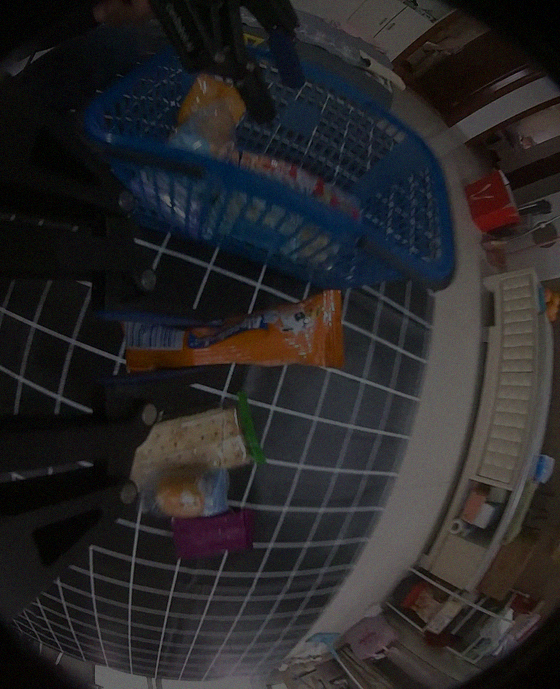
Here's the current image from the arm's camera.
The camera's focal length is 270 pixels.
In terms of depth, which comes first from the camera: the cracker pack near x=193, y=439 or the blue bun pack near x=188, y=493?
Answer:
the blue bun pack
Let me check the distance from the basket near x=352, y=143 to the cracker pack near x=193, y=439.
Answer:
about 39.6 centimetres
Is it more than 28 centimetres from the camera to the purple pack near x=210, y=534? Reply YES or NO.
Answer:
NO
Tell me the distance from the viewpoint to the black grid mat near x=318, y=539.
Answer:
about 24.0 centimetres
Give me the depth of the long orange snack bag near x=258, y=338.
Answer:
about 11.7 centimetres
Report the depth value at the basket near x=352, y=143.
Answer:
about 26.5 centimetres
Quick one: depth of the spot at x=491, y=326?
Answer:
about 105.4 centimetres
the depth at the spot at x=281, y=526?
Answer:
about 22.7 centimetres
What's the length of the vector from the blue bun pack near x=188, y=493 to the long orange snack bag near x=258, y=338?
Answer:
about 13.0 centimetres
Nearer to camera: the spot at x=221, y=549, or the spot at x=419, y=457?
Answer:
the spot at x=221, y=549
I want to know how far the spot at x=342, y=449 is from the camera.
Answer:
about 25.4 centimetres
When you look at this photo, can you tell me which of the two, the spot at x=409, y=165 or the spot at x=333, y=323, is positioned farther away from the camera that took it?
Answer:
the spot at x=409, y=165
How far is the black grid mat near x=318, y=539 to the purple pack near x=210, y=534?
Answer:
about 12.9 centimetres
